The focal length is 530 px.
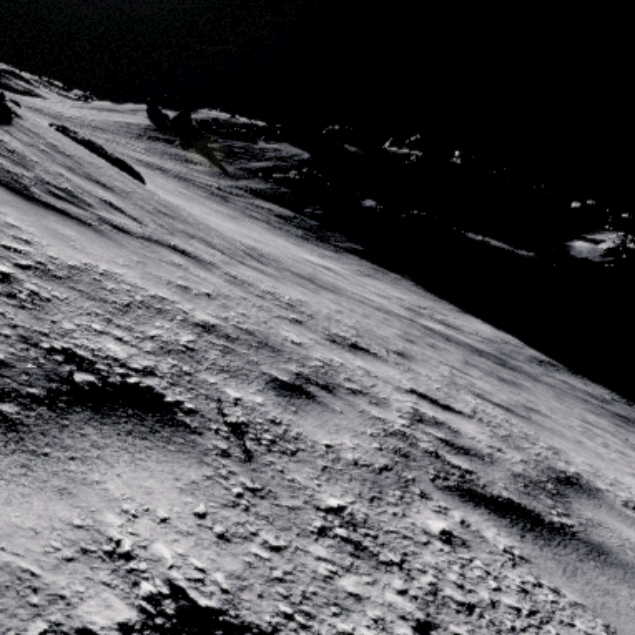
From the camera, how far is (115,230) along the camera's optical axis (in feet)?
16.0

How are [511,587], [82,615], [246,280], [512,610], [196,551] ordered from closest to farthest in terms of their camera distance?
[82,615] → [196,551] → [512,610] → [511,587] → [246,280]

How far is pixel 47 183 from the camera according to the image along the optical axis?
503 cm

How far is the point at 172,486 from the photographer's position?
1.68 m

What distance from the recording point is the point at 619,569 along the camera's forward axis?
3281 millimetres

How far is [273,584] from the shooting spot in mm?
1553

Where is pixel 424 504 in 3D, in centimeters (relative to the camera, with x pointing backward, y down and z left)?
(-268, 84, -47)

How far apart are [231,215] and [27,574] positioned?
962 inches

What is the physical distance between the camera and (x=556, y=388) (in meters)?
17.0

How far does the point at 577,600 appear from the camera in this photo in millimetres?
2583

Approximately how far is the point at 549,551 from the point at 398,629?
5.19 feet

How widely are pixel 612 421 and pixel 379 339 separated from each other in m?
9.80

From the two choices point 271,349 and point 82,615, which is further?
point 271,349

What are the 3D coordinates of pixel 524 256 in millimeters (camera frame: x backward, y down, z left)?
(-37541, -4260, -13318)

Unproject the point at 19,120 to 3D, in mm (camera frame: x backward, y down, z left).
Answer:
(-7147, -2962, 4490)

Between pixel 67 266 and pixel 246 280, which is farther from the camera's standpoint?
pixel 246 280

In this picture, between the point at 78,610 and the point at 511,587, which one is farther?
the point at 511,587

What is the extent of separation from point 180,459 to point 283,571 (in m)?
0.49

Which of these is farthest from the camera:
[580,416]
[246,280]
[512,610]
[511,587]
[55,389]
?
[580,416]

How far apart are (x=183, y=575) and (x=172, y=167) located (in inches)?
1470

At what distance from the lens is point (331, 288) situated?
13635 mm

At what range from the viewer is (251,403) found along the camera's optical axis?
2.67 metres

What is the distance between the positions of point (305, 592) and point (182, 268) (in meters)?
3.66
